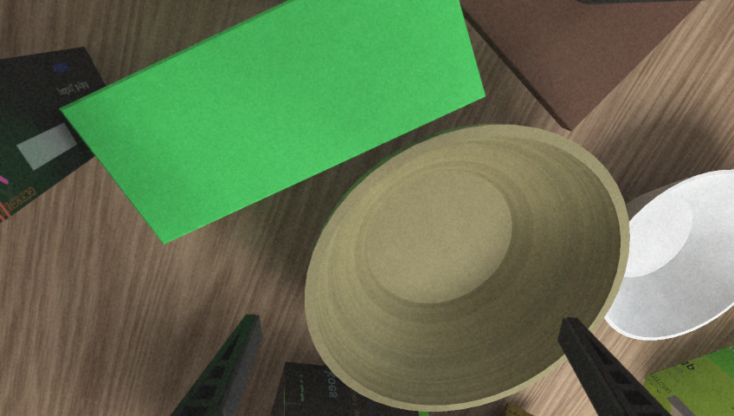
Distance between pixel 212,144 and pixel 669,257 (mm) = 265
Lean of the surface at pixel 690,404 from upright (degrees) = 0
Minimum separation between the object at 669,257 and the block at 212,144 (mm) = 109
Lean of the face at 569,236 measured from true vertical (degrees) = 35
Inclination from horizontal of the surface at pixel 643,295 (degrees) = 52
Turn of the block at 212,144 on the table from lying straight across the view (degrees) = 23
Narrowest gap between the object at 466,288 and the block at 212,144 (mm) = 5
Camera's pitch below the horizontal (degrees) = 64
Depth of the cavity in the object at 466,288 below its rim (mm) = 43
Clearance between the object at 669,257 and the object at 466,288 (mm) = 11
